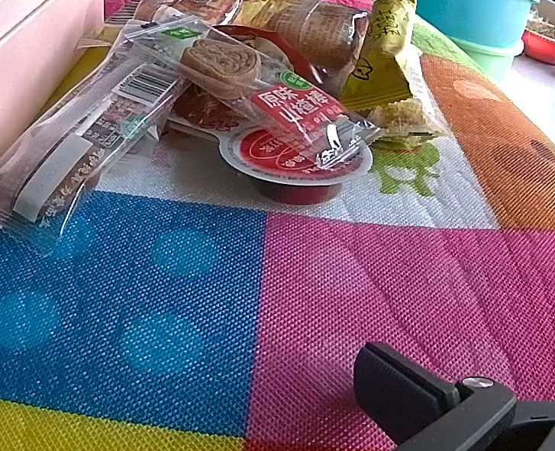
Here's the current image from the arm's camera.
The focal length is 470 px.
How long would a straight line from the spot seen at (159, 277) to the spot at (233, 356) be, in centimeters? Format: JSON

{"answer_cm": 4.1}

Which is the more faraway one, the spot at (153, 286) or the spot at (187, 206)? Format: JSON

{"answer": "spot at (187, 206)"}

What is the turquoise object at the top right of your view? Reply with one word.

Container

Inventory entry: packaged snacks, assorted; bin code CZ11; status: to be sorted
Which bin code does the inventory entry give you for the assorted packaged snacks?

The bin code is CZ11.

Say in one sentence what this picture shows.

The picture shows an assortment of packaged snacks heaped on a brightly coloured patchwork fabric, with a dark gripper partly visible in the corner.

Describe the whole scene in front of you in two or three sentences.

A pile of packaged snacks, some in clear wrappers and one in a yellow wrapper, sits on a colourful patchwork-patterned fabric. Among them is a cup with a red and white lid. Part of a black gripper shows at the lower right, and turquoise containers stand in the background at the upper right.

